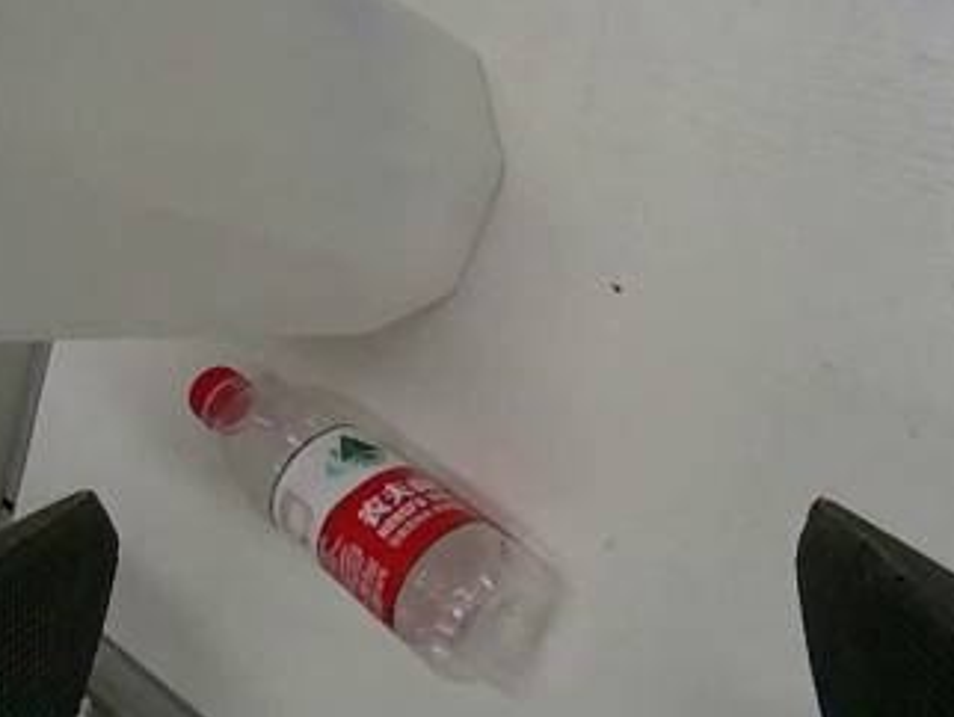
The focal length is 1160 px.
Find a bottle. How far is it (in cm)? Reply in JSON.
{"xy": [425, 561], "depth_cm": 48.8}
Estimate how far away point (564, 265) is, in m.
0.520
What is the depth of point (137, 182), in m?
0.380
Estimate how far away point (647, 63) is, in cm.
49.8
